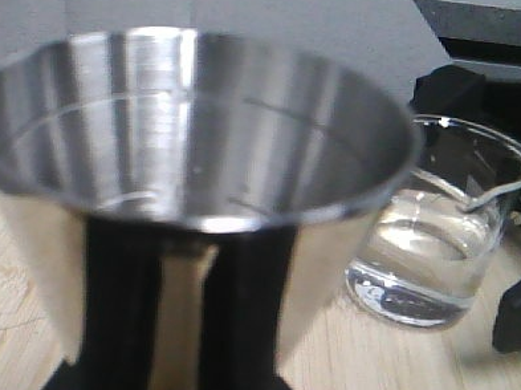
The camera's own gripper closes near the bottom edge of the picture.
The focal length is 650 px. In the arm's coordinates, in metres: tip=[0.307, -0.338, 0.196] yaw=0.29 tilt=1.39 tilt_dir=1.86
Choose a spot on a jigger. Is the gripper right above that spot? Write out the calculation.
Jigger: pixel (194, 181)
Going straight down, the gripper lands at: (164, 372)
Offset right in the picture ≈ 0.003 m
Offset up in the picture ≈ -0.006 m (measured in the arm's xy plane; from this camera angle, the point appears above the landing spot)
Picture right, in the arm's axes = (cos(yaw), sin(yaw)) = (cos(0.29), sin(0.29)) = (0.958, 0.286)
Picture up, in the arm's axes = (-sin(yaw), cos(yaw)) = (-0.286, 0.958)
Move = offset right · picture right + offset up · picture up = 0.003 · (0.958, 0.286) + (-0.006) · (-0.286, 0.958) = (0.005, -0.005) m
Goal = tip + move = (0.307, -0.338) + (0.005, -0.005) = (0.312, -0.343) m
Length of the move = √(0.005² + (-0.005)²) = 0.007 m
Lined up (within 0.02 m)? 0.007 < 0.02, so yes
